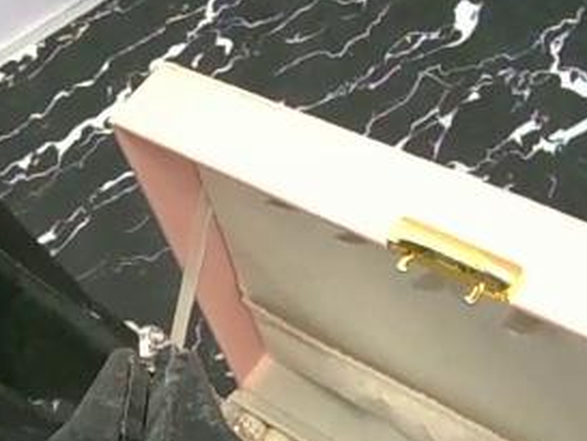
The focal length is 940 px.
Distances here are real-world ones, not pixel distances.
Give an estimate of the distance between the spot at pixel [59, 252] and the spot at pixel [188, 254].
About 259 mm.

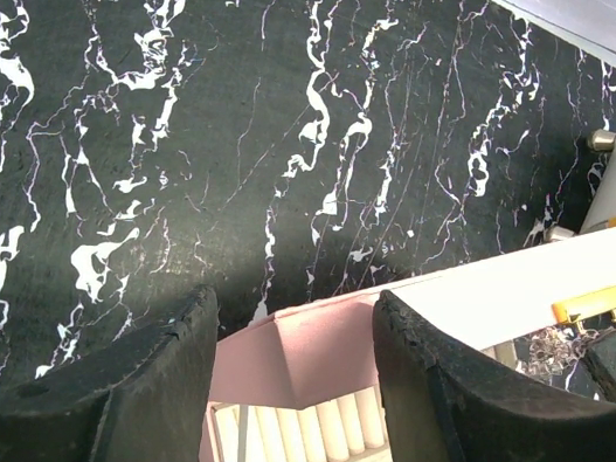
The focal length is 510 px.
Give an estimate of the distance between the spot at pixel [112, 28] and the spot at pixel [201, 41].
About 64 mm.

